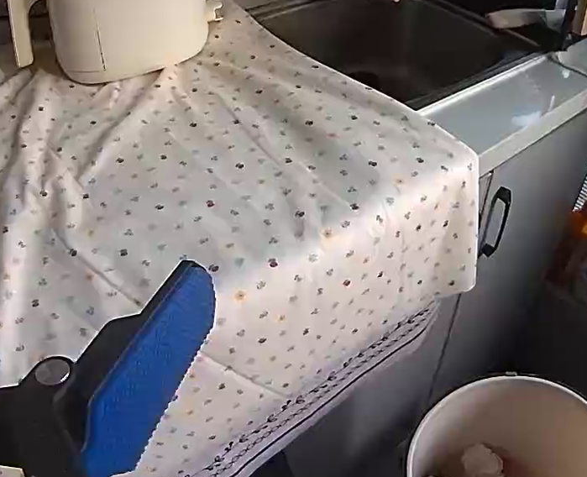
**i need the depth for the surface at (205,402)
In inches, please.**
16.7 in.

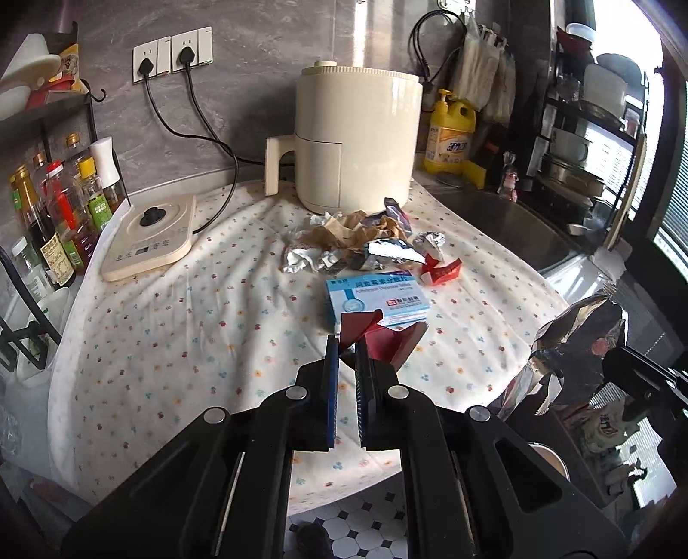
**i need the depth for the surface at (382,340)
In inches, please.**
5.2 in.

